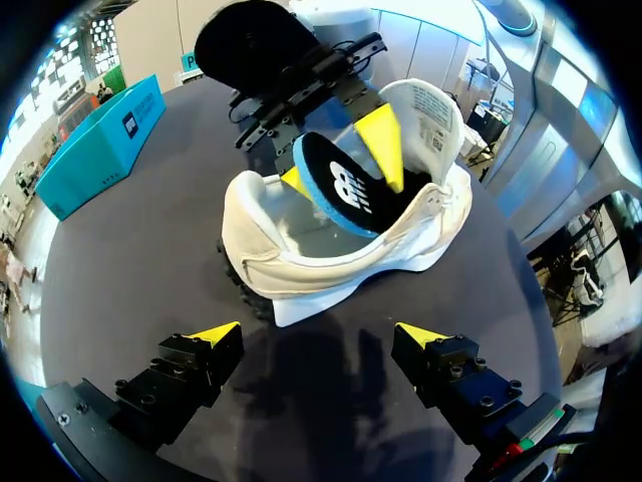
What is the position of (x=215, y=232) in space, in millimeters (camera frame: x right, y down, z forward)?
(-118, -15, 220)

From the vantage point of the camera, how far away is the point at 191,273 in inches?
7.63

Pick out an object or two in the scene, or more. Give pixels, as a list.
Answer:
- insole (351, 190)

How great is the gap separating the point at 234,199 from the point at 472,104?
111.09 inches

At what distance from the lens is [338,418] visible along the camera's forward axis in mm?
137

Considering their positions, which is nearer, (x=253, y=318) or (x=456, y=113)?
(x=456, y=113)

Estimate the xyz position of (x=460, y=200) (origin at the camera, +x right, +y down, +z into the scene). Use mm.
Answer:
(149, -48, 183)

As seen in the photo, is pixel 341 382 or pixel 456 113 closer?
pixel 456 113

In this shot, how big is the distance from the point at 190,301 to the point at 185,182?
184 mm

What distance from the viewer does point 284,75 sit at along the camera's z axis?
0.116m

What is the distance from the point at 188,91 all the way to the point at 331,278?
0.826m

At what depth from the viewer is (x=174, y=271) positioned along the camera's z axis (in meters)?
0.193

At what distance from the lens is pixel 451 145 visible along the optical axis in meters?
0.095

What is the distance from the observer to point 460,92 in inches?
63.74

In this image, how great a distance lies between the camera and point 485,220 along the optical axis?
25.6 cm

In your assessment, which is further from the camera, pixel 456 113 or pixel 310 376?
pixel 310 376

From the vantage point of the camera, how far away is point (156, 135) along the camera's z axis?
0.341 meters

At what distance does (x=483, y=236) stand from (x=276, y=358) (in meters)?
0.306
